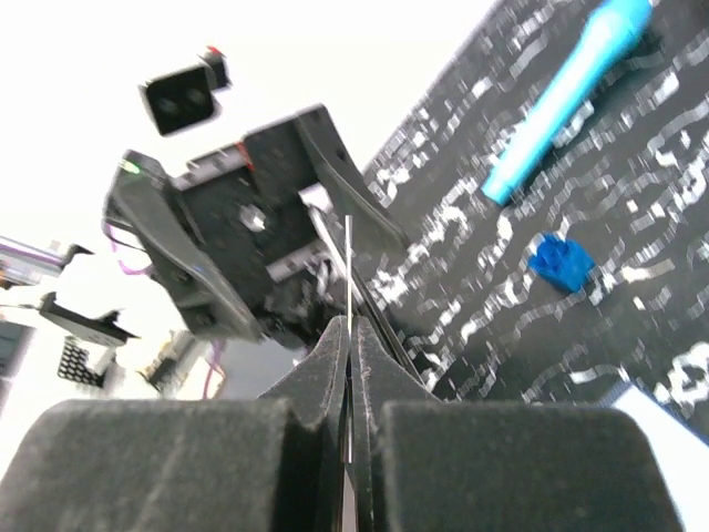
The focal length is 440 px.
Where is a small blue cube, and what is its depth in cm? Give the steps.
Position in the image: (562, 263)
Opposite edges: (537, 248), (588, 277)
Size in pixels = sqrt((588 - 537)^2 + (277 - 248)^2) = 59 px
True size: about 4.9 cm
Distance = focal length * true size / size in pixels = 440 * 4.9 / 59 = 36.5 cm
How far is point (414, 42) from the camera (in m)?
0.692
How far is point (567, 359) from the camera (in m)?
0.363
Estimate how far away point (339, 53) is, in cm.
66.9
